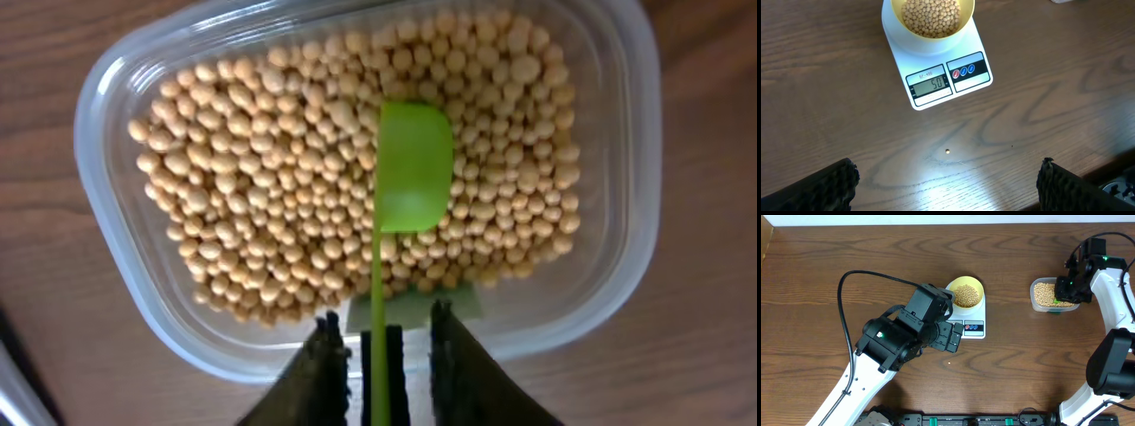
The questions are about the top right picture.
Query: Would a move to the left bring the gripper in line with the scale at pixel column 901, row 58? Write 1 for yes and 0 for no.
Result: 1
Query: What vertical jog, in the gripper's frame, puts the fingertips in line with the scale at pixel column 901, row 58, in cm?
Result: Just 0.3 centimetres up.
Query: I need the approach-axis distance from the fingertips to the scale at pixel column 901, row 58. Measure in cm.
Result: I'd say 24.8 centimetres.
